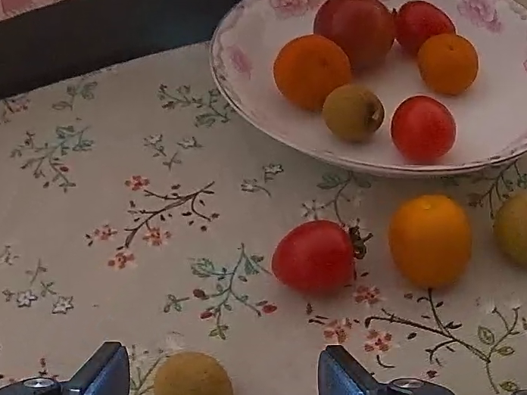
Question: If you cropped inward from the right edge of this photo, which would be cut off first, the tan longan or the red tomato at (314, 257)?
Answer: The red tomato.

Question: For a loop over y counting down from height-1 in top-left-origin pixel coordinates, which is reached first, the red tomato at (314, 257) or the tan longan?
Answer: The tan longan.

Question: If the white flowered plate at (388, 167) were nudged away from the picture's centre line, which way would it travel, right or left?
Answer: Right.

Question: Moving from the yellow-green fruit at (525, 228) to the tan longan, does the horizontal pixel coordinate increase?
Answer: No.

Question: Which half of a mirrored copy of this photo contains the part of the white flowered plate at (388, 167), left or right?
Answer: Left.

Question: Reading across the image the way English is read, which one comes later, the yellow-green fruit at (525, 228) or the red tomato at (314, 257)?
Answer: The yellow-green fruit.

